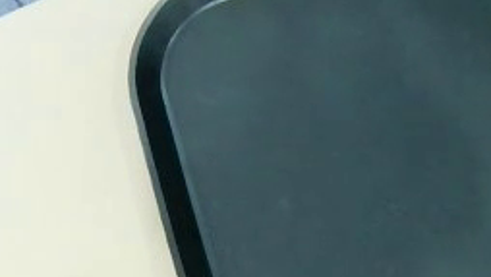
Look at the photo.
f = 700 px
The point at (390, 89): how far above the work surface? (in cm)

It's 0.0 cm up.

